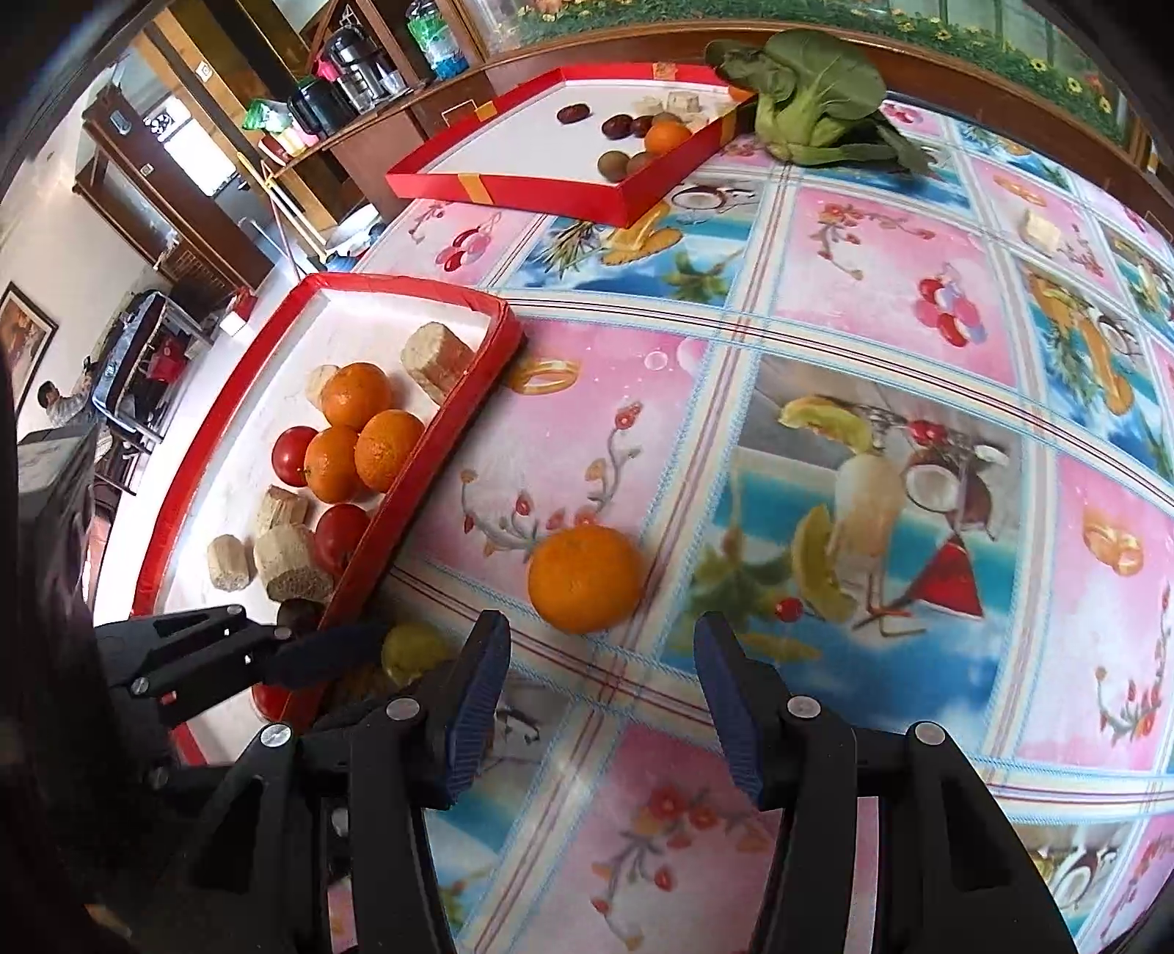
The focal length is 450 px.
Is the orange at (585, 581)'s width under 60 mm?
yes

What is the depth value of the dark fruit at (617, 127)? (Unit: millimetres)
253 mm

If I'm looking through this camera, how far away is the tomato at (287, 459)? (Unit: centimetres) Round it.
19 cm

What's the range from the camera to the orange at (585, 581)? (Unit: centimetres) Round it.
13 cm

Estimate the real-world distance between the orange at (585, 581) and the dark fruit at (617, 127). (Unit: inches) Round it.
13 in

